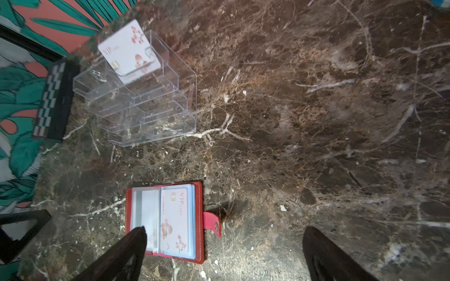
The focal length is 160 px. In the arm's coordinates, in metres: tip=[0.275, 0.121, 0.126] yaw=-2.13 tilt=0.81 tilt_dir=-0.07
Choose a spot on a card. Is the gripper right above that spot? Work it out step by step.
Card: at (174, 244)
Spot straight below the gripper: (264, 208)
Error right in the picture ≈ -0.136 m
Error up in the picture ≈ -0.057 m
Picture right, in the arm's axes = (cos(yaw), sin(yaw)) = (cos(-2.13), sin(-2.13)) = (-0.531, -0.848)
Picture up, in the arm's axes = (-sin(yaw), cos(yaw)) = (0.848, -0.531)
Move = error right × picture right + error up × picture up = -0.136 × (-0.531, -0.848) + (-0.057) × (0.848, -0.531) = (0.024, 0.146) m
New position = tip + move = (0.275, 0.121) + (0.024, 0.146) = (0.299, 0.267) m
Length of the move = √(0.024² + 0.146²) = 0.148 m
Lined up (within 0.02 m)? 0.148 ≥ 0.02, so no
